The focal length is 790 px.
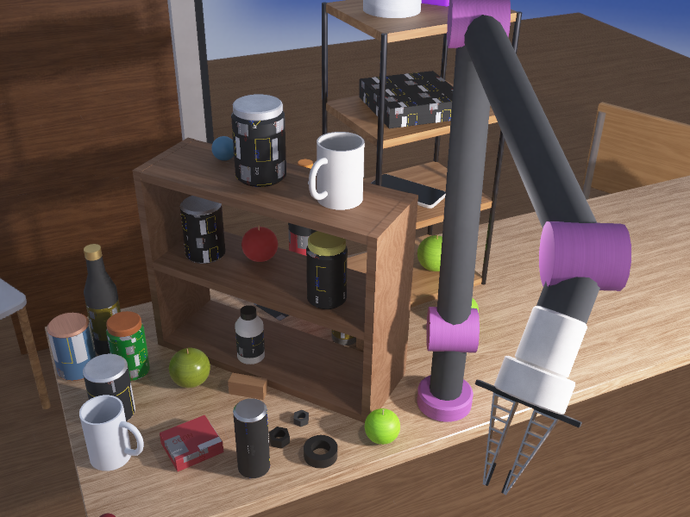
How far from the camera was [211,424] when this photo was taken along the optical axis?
1387 millimetres

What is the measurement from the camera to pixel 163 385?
147.0 centimetres

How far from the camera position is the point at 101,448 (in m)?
1.27

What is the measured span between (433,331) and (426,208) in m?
0.38

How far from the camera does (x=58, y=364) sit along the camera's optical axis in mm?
1460

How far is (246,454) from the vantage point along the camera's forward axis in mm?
1251

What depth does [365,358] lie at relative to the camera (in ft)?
4.32

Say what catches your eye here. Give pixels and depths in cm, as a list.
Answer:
- phone [423,191]: 166.2 cm
- bottle [99,297]: 146.1 cm
- can [252,438]: 123.1 cm
- mug [109,435]: 125.7 cm

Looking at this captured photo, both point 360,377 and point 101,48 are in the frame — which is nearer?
point 360,377

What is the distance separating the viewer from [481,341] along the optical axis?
1592 millimetres

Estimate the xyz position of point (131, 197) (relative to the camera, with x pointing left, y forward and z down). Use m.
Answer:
(0.765, 2.828, -0.218)

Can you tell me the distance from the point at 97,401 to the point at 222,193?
398 mm

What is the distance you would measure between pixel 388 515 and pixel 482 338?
3.259 ft

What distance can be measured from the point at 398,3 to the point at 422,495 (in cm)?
158.7

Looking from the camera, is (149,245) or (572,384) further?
(149,245)

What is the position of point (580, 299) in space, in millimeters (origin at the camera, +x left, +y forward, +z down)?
(-253, 850, 44)

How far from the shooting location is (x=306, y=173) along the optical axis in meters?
1.36

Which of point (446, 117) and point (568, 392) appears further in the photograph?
point (446, 117)
